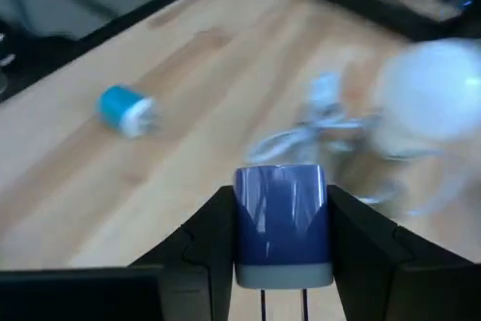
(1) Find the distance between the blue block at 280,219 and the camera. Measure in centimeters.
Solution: 8.8
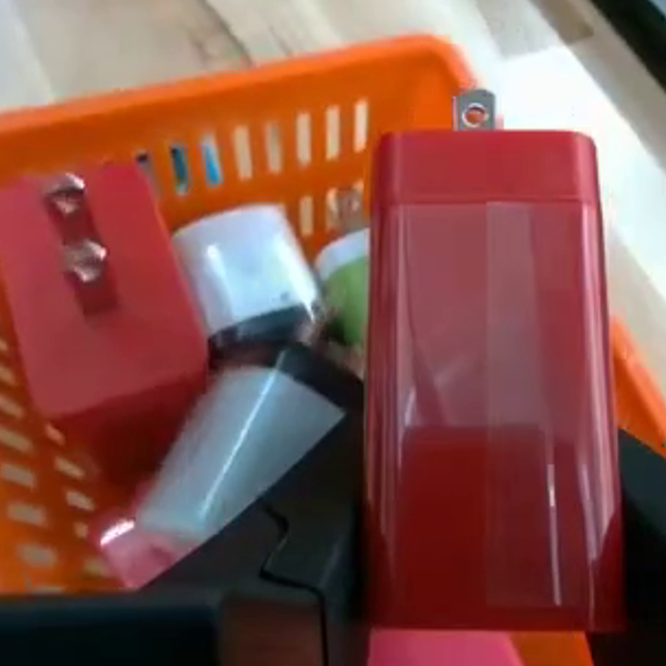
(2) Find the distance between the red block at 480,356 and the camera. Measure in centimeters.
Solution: 7.8
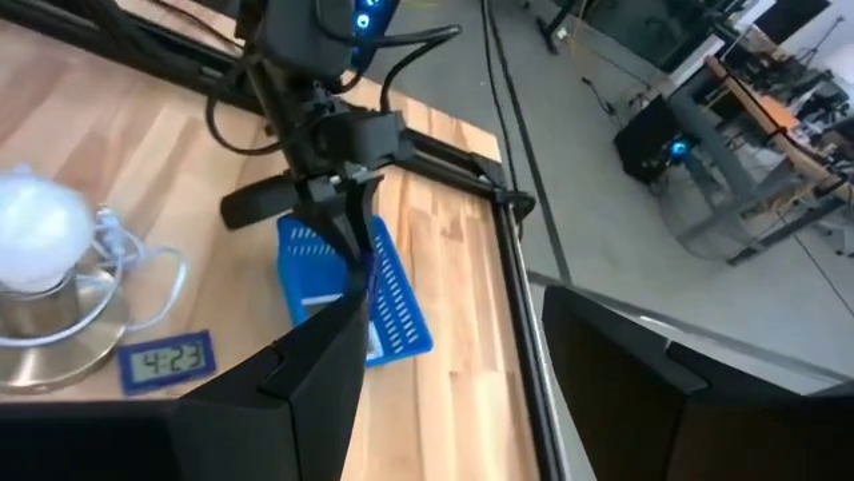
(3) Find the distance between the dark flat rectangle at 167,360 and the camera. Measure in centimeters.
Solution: 32.7
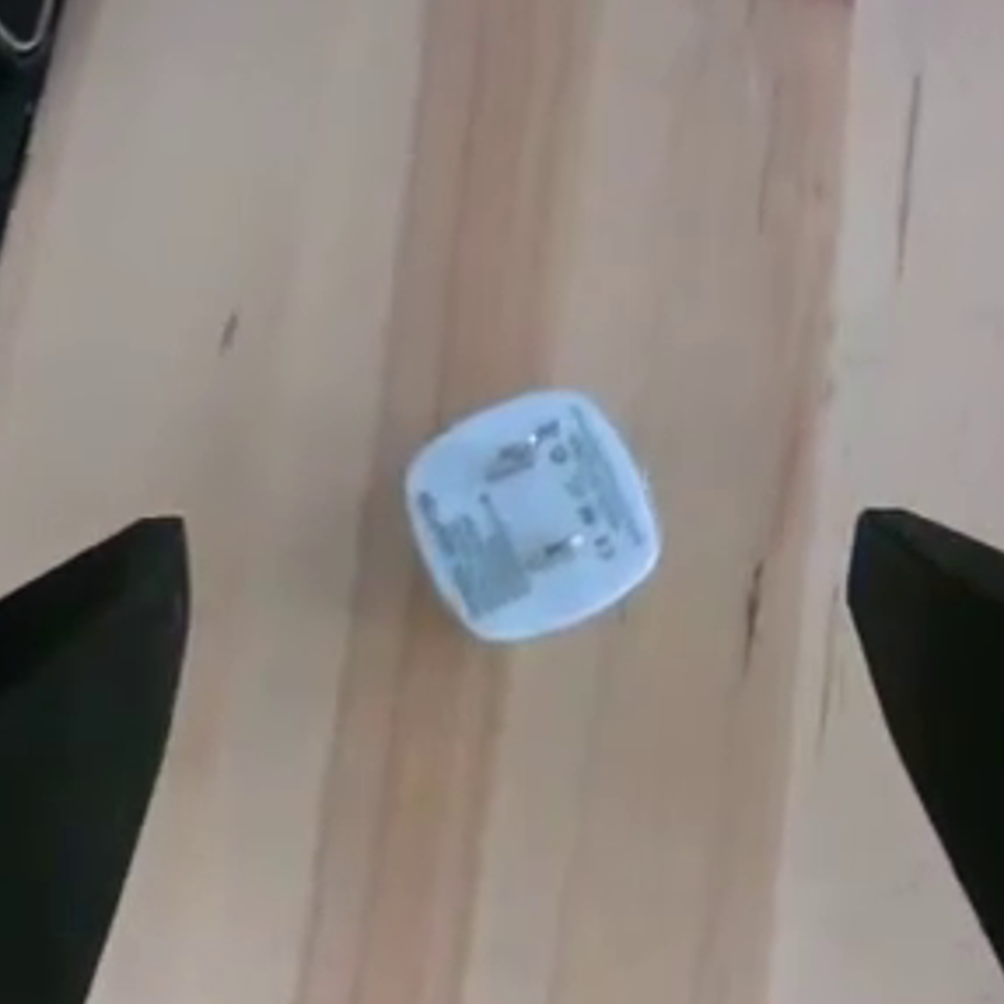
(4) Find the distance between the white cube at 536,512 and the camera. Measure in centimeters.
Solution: 14.8
